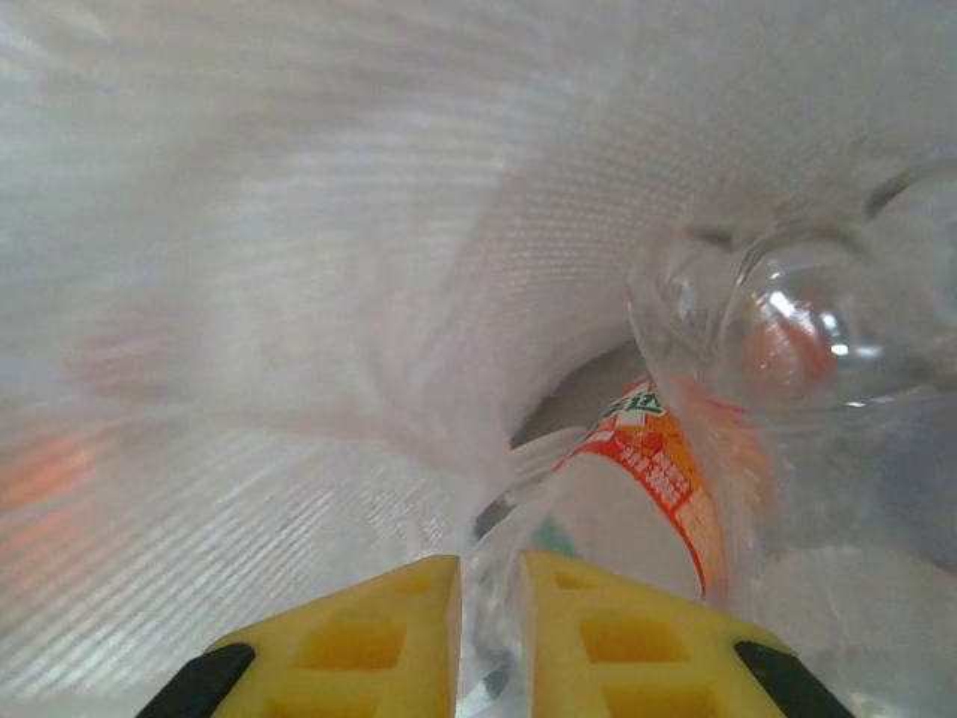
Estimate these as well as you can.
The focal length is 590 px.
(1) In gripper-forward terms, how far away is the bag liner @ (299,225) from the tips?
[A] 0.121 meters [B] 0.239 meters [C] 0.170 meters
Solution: [B]
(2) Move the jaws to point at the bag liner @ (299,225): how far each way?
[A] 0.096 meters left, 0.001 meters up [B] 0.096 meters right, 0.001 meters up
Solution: [A]
